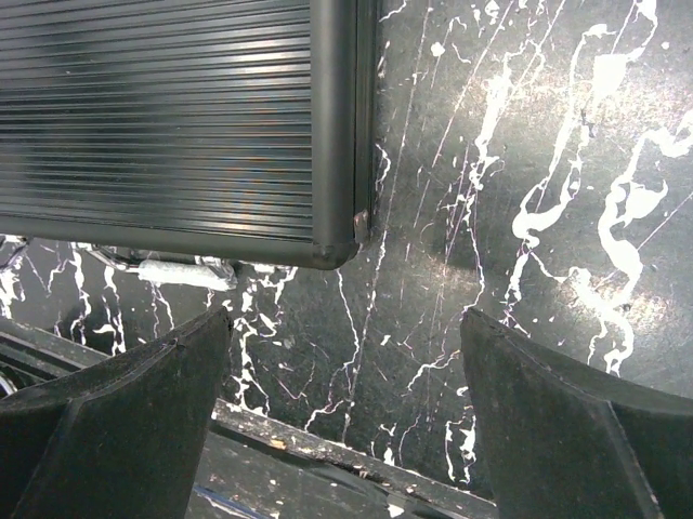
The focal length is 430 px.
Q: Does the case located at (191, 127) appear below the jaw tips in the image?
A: no
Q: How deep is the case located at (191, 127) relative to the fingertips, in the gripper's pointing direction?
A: 9.7 cm
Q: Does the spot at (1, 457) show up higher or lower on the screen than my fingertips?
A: lower
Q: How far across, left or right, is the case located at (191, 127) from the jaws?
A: 7.3 cm left
